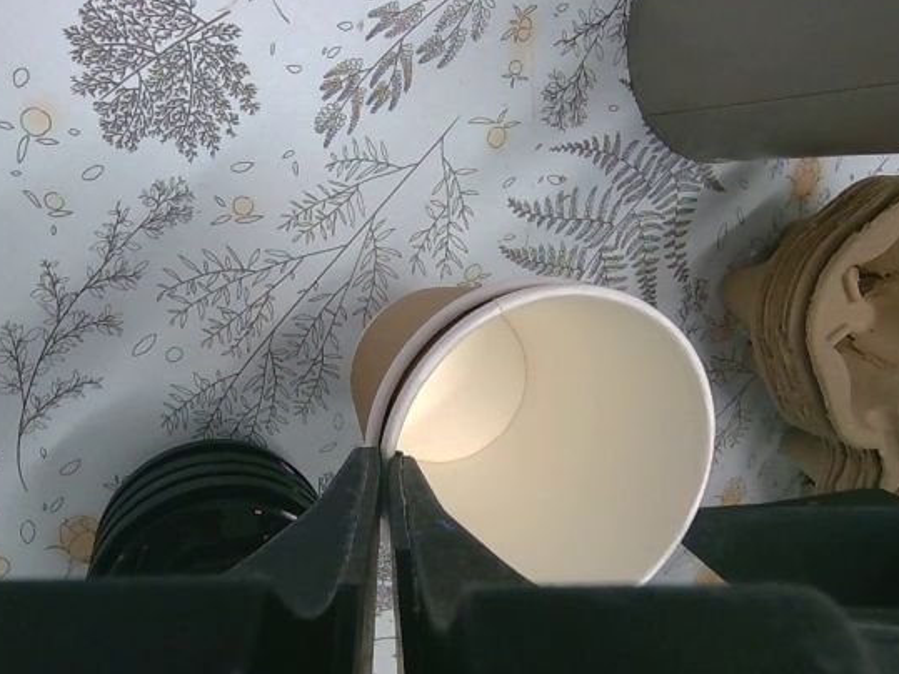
The lidless tan paper cup at (549, 407): how far in front of the fingers, along the direction the hand points?
Answer:
4.6 cm.
The grey holder at (746, 69): how far in front of the fingers, along the direction the hand points?
Answer:
15.2 cm.
Find the left/right offset of the lidless tan paper cup at (549, 407) relative to the tips of the gripper.
Answer:
Right 5.1 cm.
Say whether the arm needs to shift left or right to align with the grey holder at (746, 69).
Answer:
Right.
